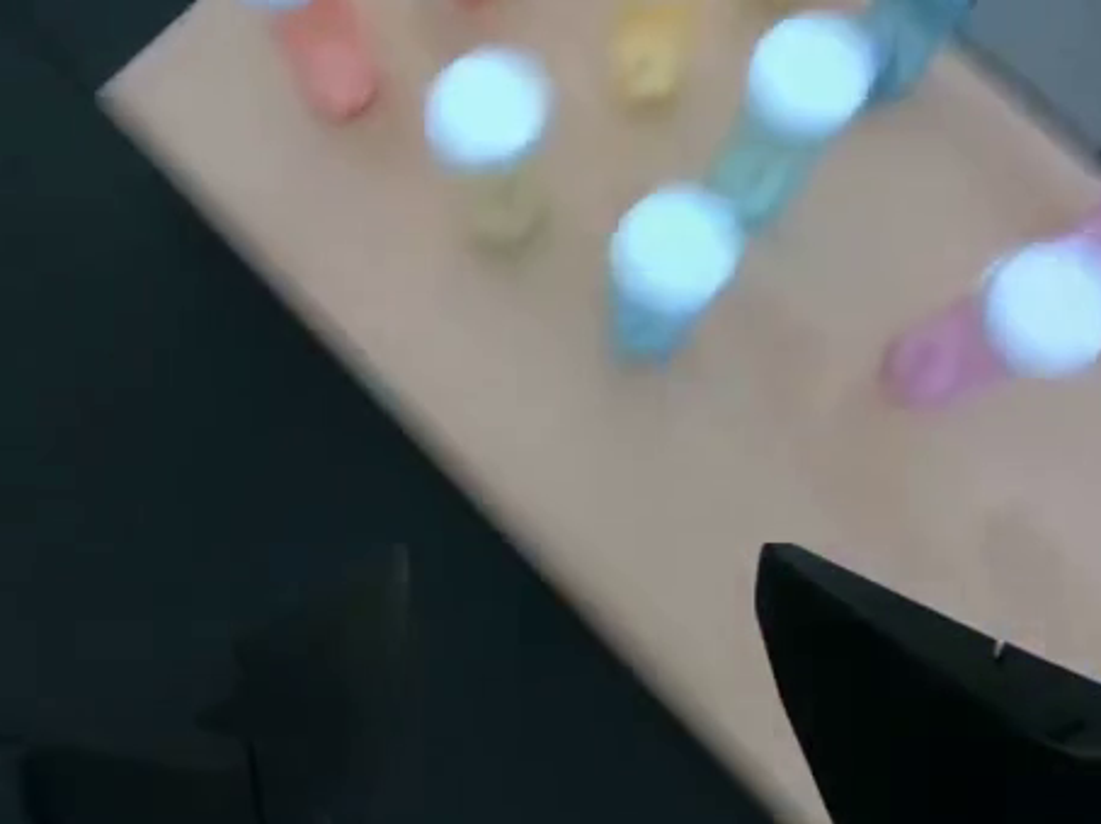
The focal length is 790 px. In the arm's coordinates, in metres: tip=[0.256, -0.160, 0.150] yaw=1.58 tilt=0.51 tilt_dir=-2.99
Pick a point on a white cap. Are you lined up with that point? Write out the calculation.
White cap: pixel (488, 98)
Going straight down, the gripper lands at: (575, 565)
Error right in the image ~ -0.018 m
Error up in the image ~ 0.105 m
Image right, in the arm's axes = (cos(yaw), sin(yaw)) = (cos(1.58), sin(1.58)) = (-0.009, 1.000)
Image up, in the arm's axes = (-sin(yaw), cos(yaw)) = (-1.000, -0.009)
Move = error right * image right + error up * image up = -0.018 * (-0.009, 1.000) + 0.105 * (-1.000, -0.009) = (-0.105, -0.019) m
New position = tip + move = (0.256, -0.160) + (-0.105, -0.019) = (0.151, -0.179) m
Distance to move = sqrt((-0.105)**2 + (-0.019)**2) = 0.107 m
Lined up (within 0.02 m)? 0.107 >= 0.02, so no
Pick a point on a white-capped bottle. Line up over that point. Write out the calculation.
White-capped bottle: pixel (811, 61)
Going straight down, the gripper lands at: (575, 565)
Error right in the image ~ 0.053 m
Error up in the image ~ 0.111 m
Image right, in the arm's axes = (cos(yaw), sin(yaw)) = (cos(1.58), sin(1.58)) = (-0.009, 1.000)
Image up, in the arm's axes = (-sin(yaw), cos(yaw)) = (-1.000, -0.009)
Move = error right * image right + error up * image up = 0.053 * (-0.009, 1.000) + 0.111 * (-1.000, -0.009) = (-0.111, 0.052) m
New position = tip + move = (0.256, -0.160) + (-0.111, 0.052) = (0.145, -0.108) m
Distance to move = sqrt((-0.111)**2 + 0.052**2) = 0.123 m
Lined up before moving (within 0.02 m)? 0.123 >= 0.02, so no
